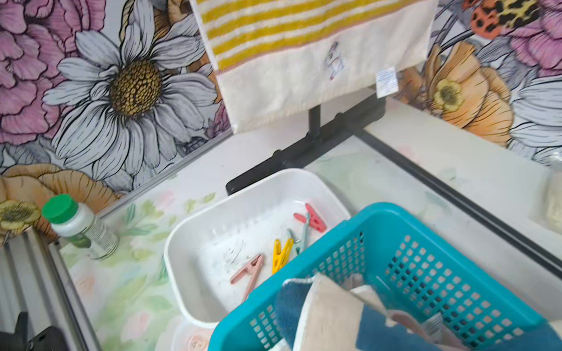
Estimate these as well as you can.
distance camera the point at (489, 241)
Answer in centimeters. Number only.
38.8
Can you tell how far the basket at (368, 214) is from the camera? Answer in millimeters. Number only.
317
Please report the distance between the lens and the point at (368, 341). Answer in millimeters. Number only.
213
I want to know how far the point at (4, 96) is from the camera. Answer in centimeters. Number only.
40.4
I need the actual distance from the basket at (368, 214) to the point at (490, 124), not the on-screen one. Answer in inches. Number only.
15.4
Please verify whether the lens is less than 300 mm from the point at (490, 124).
No
